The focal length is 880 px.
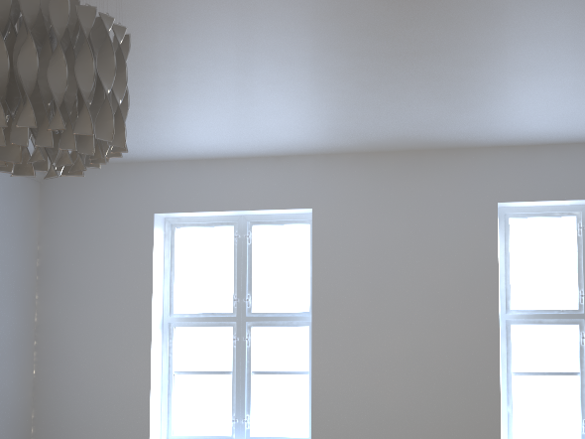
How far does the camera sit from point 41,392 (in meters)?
6.63

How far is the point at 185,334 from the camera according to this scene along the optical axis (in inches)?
263

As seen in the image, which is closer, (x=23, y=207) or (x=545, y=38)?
(x=545, y=38)

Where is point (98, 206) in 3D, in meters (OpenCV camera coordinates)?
(-1.45, -0.09, 6.74)

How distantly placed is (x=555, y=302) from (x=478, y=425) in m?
1.03

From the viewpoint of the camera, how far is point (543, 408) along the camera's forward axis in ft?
19.5

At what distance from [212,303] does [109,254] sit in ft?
2.76

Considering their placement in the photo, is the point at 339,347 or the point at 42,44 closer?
the point at 42,44

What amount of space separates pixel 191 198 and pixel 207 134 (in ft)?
2.80

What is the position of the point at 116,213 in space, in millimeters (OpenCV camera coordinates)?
(-1307, -43, 6693)

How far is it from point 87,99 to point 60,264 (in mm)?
5220

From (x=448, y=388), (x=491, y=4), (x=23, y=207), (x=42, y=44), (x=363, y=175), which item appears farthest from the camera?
(x=23, y=207)

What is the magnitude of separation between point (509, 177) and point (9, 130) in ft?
15.4

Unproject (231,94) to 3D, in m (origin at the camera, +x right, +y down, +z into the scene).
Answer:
(-0.33, -0.68, 4.94)

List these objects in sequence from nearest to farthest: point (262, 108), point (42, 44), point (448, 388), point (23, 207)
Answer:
point (42, 44) → point (262, 108) → point (448, 388) → point (23, 207)

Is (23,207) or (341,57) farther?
(23,207)

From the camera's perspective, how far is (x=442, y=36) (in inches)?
157

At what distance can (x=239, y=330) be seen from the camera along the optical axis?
21.4 ft

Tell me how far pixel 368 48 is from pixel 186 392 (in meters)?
3.42

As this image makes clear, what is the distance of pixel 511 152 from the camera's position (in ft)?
19.7

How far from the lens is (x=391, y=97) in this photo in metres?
4.94

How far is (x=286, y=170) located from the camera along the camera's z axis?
21.0 ft

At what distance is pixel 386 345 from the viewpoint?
602cm
